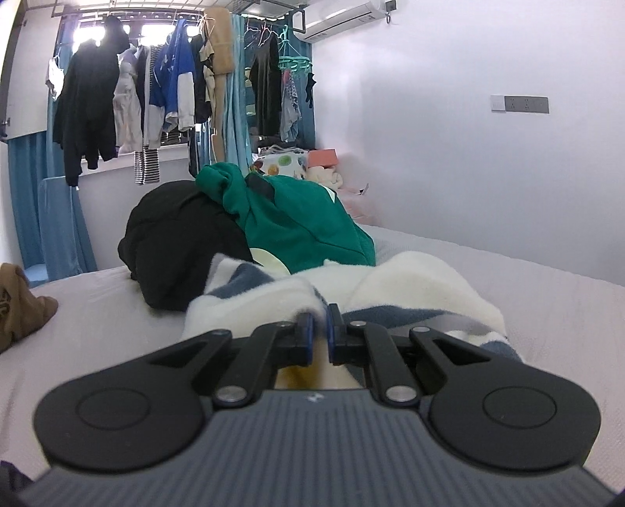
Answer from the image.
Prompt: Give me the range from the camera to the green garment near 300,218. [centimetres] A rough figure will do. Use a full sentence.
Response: The distance from the camera to the green garment near 300,218 is 56 cm.

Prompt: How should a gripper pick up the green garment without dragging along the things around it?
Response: Pinch one fold and lift slowly

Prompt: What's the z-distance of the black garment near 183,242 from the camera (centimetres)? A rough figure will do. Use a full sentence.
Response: From the viewpoint of this photo, the black garment near 183,242 is 49 cm away.

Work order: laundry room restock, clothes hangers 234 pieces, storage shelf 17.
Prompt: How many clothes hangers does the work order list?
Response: 234 pieces

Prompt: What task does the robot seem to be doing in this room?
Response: It seems to be picking up or sorting clothes piled on a bed.

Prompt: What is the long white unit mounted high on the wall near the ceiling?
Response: An air conditioner

